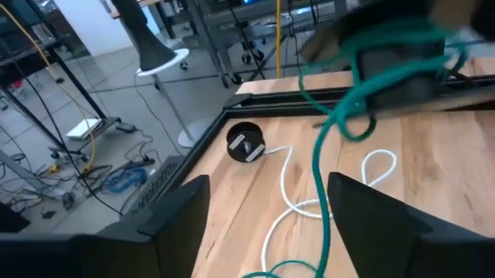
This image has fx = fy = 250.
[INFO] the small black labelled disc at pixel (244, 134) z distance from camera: 43 cm.
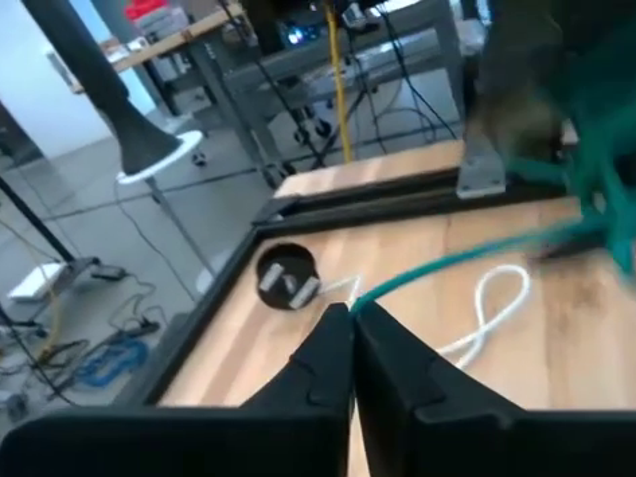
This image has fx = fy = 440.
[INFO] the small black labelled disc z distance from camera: 46 cm.
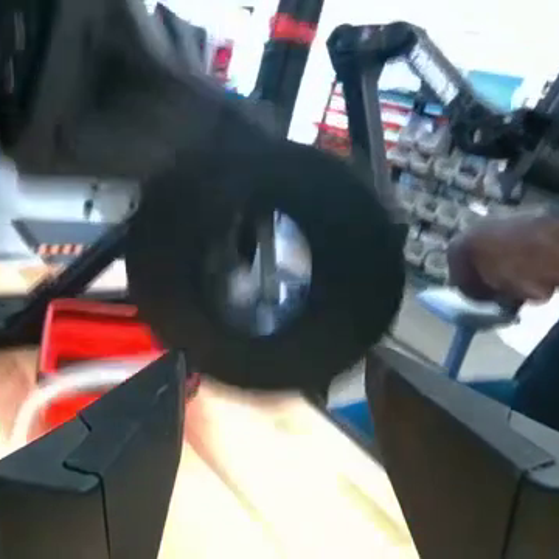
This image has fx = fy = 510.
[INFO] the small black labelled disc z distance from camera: 12 cm.
